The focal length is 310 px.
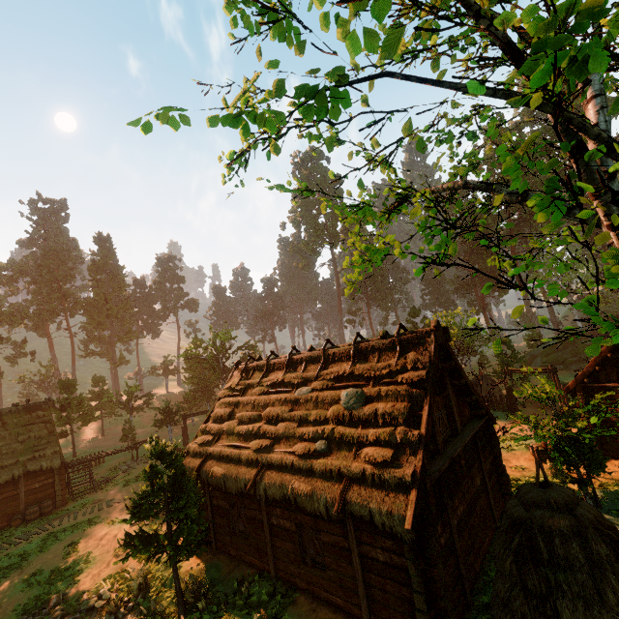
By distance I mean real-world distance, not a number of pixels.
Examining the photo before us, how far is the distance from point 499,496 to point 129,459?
32.3 metres

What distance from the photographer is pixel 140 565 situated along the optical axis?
47.5 feet

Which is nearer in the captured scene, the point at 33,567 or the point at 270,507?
the point at 270,507

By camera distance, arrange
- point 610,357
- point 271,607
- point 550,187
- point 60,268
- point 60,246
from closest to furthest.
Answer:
point 550,187, point 271,607, point 610,357, point 60,268, point 60,246

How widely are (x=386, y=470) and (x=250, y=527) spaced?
712 centimetres

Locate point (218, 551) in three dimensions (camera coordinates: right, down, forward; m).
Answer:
(-4.12, 10.93, 13.96)

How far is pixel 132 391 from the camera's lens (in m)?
41.6

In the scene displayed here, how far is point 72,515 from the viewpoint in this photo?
21000 mm

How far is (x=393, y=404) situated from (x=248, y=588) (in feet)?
28.3

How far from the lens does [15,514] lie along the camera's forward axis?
69.9 feet

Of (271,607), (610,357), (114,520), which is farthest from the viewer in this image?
(114,520)

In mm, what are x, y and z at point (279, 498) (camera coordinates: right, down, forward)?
(-1044, 6482, 10609)

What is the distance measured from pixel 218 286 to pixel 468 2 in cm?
7883

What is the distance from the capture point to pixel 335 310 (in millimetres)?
79625

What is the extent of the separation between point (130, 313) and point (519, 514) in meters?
67.6

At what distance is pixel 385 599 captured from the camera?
27.4 feet

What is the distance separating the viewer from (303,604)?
9.84 m

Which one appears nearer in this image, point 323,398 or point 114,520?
point 323,398

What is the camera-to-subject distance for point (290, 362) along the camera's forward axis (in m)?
15.5

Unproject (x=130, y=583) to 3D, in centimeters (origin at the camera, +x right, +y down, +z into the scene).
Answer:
(-783, 1197, 1351)

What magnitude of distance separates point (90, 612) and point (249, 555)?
694cm

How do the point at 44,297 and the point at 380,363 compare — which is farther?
the point at 44,297

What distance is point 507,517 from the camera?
301 inches
